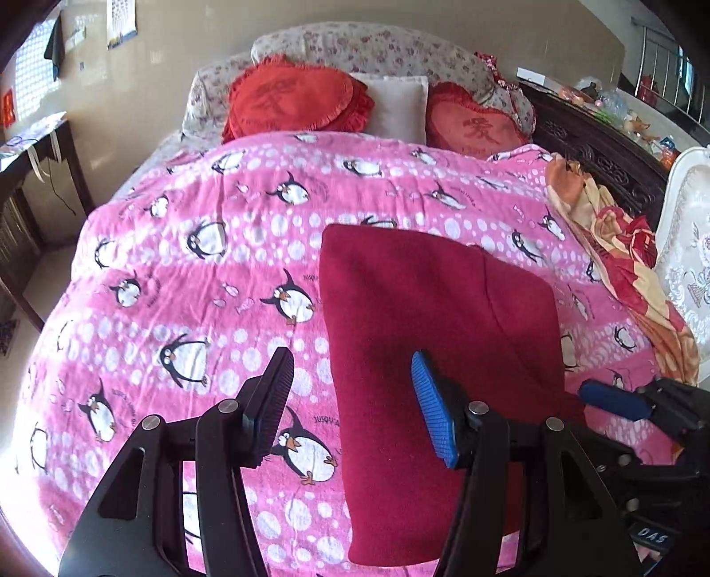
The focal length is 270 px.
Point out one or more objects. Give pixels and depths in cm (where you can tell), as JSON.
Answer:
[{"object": "dark red garment", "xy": [439, 337], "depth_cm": 17.5}, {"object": "white chair", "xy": [687, 248]}, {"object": "white pillow", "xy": [394, 106], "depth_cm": 64.0}, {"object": "pink penguin blanket", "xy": [186, 275], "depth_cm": 25.5}]

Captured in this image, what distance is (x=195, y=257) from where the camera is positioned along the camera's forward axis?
10.52 inches

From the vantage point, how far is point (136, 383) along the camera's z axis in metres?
0.178

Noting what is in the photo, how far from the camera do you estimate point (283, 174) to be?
30.9 centimetres

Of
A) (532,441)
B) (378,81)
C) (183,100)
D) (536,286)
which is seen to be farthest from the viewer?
(183,100)

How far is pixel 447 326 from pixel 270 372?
12.7cm

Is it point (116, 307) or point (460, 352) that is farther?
point (116, 307)

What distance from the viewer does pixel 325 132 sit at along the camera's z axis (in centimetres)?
39.1

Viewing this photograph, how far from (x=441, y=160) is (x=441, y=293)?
0.302 m

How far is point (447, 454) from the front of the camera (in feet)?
0.223

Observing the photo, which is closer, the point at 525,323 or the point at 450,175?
the point at 525,323

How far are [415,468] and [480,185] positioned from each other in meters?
0.351

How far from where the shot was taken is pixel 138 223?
276 mm

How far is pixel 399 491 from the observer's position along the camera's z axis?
11.7cm

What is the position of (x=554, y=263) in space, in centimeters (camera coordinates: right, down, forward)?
(29.1, -3.8, 31.2)

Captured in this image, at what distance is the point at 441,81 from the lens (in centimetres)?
69.9

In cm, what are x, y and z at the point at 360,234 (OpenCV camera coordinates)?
(0.8, -4.6, 22.3)

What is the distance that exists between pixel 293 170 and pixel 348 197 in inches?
3.28
